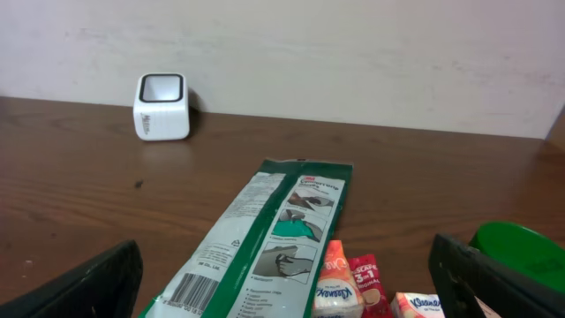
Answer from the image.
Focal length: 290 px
TCP correction for the barcode = left: 3 inches; down: 5 inches
the green packet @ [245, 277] height off gripper centerline, wrist view = down: 5 inches
fingers to the green packet forward along the approach axis = 4 inches
forward reach from fingertips to the barcode = 4 inches
